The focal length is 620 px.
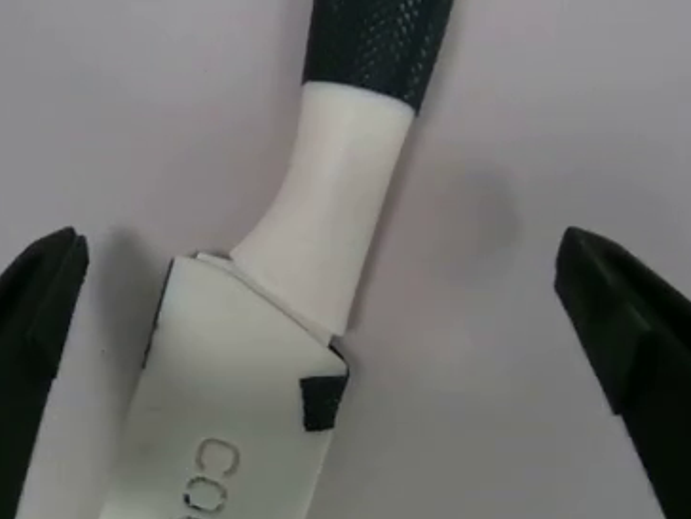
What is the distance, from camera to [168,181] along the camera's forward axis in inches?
5.22

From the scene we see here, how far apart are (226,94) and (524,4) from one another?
0.218 ft

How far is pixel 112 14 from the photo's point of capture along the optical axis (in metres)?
0.127

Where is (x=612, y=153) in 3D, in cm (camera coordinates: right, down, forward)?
(5.8, -2.4, 14.4)

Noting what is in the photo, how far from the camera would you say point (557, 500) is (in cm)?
15.3

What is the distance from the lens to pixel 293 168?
12.6 cm

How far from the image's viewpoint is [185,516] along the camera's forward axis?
0.125 metres

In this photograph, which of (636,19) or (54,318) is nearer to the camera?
(54,318)

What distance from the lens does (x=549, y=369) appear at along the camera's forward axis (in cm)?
14.8

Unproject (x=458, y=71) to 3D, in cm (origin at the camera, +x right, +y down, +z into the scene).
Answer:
(2.4, -4.1, 13.8)

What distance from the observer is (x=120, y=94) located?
0.129m

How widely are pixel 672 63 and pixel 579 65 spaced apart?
0.066ft

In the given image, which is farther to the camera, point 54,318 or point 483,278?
point 483,278

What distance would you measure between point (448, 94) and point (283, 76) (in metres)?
0.036

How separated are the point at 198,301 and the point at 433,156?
0.061 meters

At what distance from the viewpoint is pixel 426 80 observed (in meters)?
0.126

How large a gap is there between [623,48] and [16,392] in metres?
0.136

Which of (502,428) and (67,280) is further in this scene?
(502,428)

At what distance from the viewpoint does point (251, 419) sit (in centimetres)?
12.3

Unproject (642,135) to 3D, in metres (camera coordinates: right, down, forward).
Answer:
(0.065, -0.027, 0.144)

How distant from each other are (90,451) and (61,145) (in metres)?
0.071
